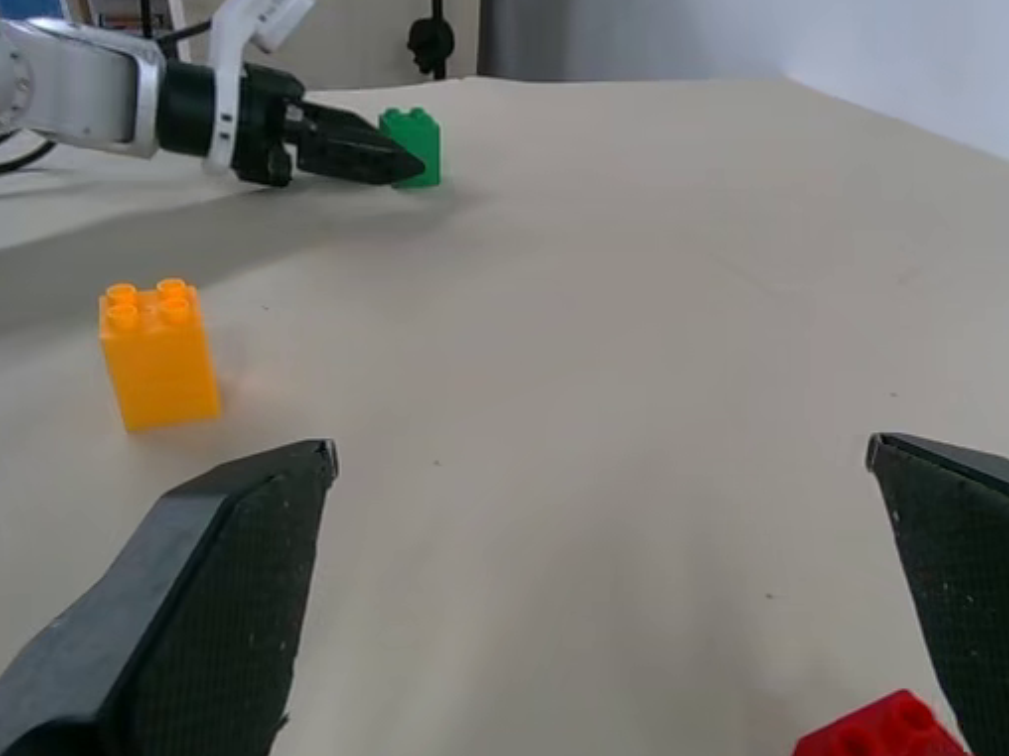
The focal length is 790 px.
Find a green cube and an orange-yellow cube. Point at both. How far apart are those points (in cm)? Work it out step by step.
Green cube: at (412, 129), depth: about 47.1 cm
Orange-yellow cube: at (155, 348), depth: about 26.0 cm
Difference in the image plane: about 15.2 cm
Depth difference = 47.1 - 26.0 = 21.1 cm
Straight-line distance = sqrt(difference in the image plane^2 + depth difference^2) = sqrt(15.2^2 + 21.1^2) = 26.0 cm
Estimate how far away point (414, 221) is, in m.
0.489
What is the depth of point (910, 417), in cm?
32.0
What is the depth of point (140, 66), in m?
0.389
